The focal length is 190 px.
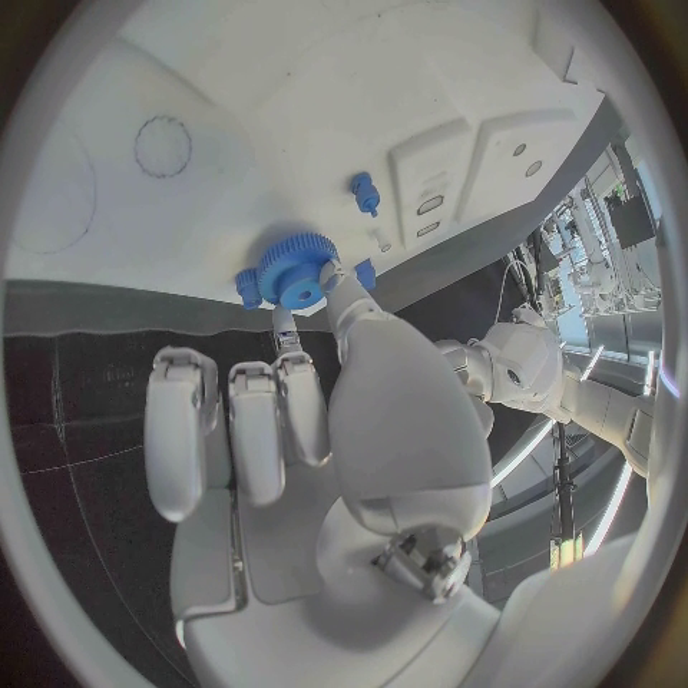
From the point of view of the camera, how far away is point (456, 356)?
188mm

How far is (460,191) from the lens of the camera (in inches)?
5.04

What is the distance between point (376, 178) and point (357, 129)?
0.037 metres

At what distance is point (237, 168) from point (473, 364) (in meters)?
0.251

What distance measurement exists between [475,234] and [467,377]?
18.3cm

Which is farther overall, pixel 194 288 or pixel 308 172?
pixel 194 288

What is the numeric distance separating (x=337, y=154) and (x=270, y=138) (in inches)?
1.42

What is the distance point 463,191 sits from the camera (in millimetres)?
129

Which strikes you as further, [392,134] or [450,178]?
[450,178]

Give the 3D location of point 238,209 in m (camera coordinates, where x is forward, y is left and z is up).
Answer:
(0.089, 0.054, 0.059)

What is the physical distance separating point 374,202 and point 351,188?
17mm

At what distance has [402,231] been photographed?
0.166m

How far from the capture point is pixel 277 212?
0.342 ft

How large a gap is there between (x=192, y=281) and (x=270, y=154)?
0.099 metres

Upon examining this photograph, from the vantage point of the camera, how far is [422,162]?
0.299 ft

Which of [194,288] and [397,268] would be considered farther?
[397,268]

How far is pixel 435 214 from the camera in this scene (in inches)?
5.83

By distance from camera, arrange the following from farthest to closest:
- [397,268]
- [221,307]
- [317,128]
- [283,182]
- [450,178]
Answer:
[397,268] > [221,307] > [450,178] > [283,182] > [317,128]

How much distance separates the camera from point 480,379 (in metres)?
0.189

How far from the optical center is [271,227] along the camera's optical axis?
11.2 cm

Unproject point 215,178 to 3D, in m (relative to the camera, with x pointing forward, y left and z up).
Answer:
(0.066, 0.056, 0.061)

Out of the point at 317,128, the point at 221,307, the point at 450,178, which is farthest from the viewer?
the point at 221,307

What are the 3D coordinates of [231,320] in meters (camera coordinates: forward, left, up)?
(0.214, 0.129, 0.023)
